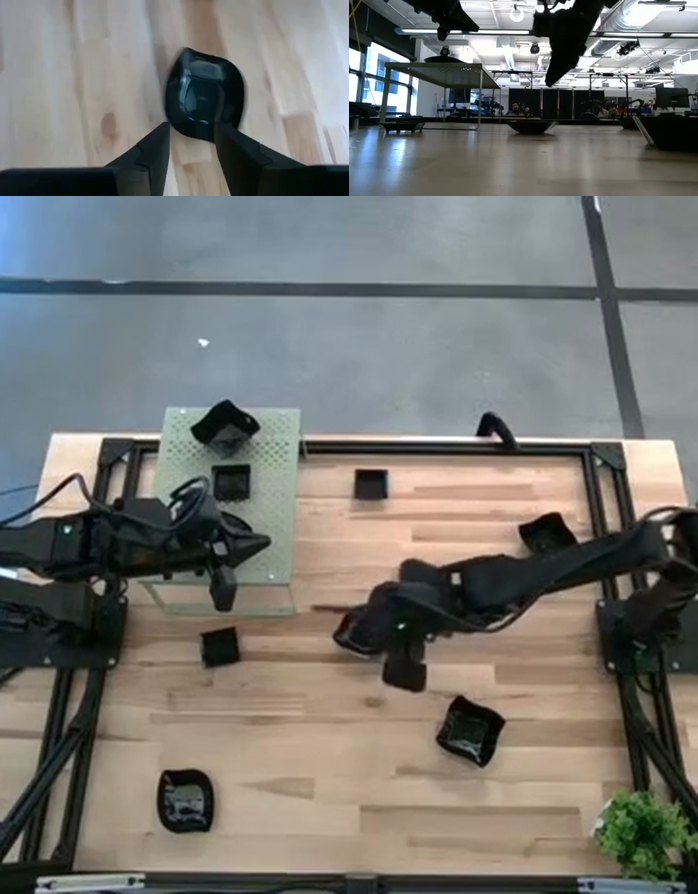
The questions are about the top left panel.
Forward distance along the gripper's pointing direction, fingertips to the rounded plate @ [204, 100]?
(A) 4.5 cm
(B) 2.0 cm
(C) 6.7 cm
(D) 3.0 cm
C
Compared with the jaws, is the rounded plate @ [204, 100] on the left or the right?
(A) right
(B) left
A
